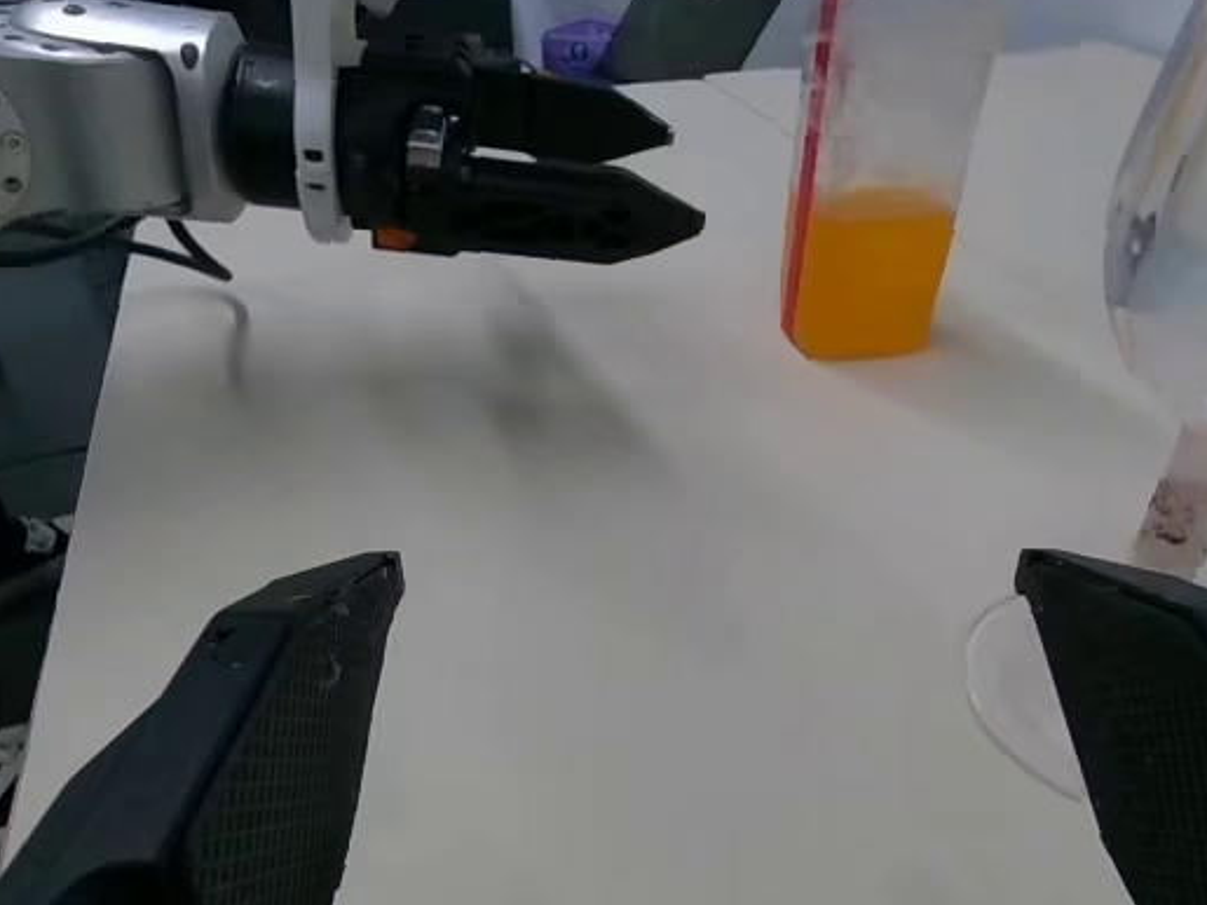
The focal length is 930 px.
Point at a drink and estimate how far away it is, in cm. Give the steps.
Pixel: (868, 263)
Edges: (786, 274), (943, 274)
Size in the image = 943 - 786 = 157 px
Actual size ~ 6.2 cm
Distance = focal length * actual size / size in the image = 930 * 6.2 / 157 = 36.7 cm
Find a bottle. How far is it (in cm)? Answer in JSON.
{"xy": [908, 10], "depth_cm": 29.1}
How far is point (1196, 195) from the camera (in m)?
0.141
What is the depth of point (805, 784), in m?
0.215
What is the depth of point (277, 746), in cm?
6.9
